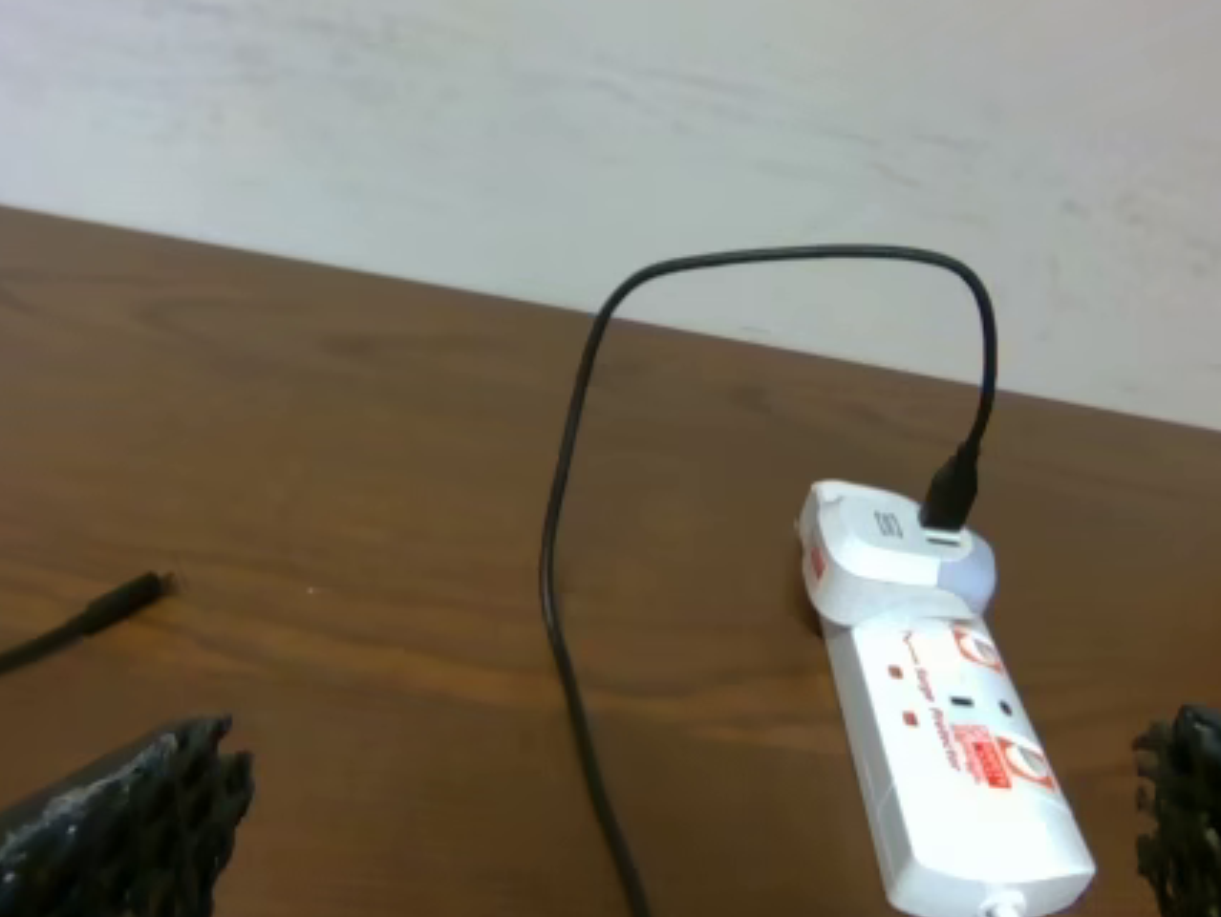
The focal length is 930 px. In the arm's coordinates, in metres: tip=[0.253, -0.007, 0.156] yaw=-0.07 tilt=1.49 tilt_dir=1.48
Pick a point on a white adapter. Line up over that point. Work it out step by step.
White adapter: pixel (975, 835)
Where the gripper would land: below the image
Error right in the image: about 0.119 m
Error up in the image: about 0.127 m
Image right, in the arm's axes = (cos(yaw), sin(yaw)) = (cos(-0.07), sin(-0.07)) = (0.998, -0.070)
Image up, in the arm's axes = (-sin(yaw), cos(yaw)) = (0.070, 0.998)
Move = error right * image right + error up * image up = 0.119 * (0.998, -0.070) + 0.127 * (0.070, 0.998) = (0.128, 0.118) m
New position = tip + move = (0.253, -0.007) + (0.128, 0.118) = (0.381, 0.111) m
Distance to move = sqrt(0.128^2 + 0.118^2) = 0.174 m
Lined up before moving (within 0.02 m)? 0.174 >= 0.02, so no
